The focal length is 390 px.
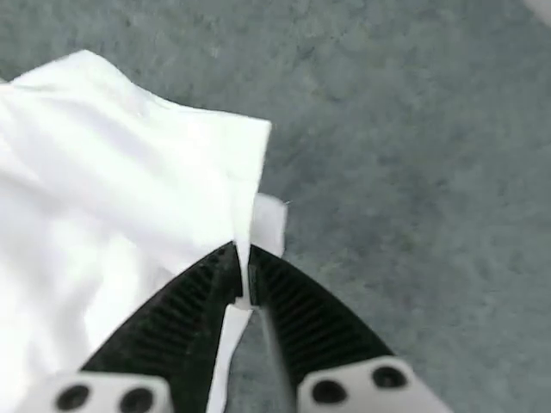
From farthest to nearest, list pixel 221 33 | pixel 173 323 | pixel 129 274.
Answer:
pixel 221 33 > pixel 129 274 > pixel 173 323

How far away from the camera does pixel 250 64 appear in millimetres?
232

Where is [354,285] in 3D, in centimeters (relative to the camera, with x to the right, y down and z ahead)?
(5.5, 5.5, 25.7)

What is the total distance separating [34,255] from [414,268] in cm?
23.2

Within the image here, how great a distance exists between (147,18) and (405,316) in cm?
24.8

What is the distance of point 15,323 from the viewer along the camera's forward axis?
18.9 cm

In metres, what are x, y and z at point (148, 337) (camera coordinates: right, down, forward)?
(-0.028, 0.031, 0.089)

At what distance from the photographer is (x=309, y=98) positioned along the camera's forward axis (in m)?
0.245

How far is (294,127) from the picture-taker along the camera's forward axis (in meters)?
0.242

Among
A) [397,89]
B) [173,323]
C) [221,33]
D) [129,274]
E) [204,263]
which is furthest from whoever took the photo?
[397,89]

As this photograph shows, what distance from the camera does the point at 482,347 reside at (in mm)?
298

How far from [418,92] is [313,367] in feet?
0.783

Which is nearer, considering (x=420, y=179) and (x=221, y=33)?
(x=221, y=33)

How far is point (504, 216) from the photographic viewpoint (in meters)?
0.303

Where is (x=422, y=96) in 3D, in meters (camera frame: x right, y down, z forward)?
(0.106, -0.073, 0.274)

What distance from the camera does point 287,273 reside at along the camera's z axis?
0.118 m

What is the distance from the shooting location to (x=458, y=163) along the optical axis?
28.7cm

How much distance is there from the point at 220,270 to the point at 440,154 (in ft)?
0.726

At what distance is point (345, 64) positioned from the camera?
0.828 ft

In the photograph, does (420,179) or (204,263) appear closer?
(204,263)

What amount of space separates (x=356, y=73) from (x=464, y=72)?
0.088 m
